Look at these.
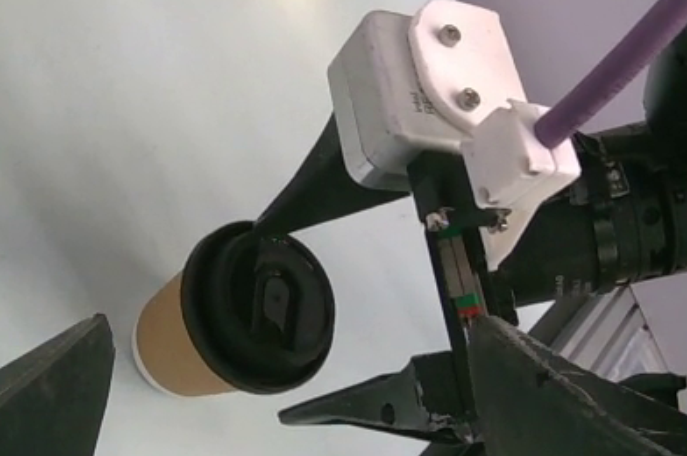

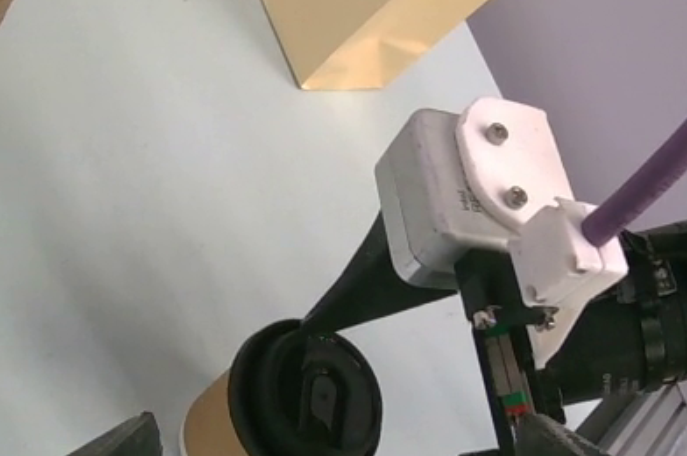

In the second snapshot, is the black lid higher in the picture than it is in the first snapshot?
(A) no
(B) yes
A
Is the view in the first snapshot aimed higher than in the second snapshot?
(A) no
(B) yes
A
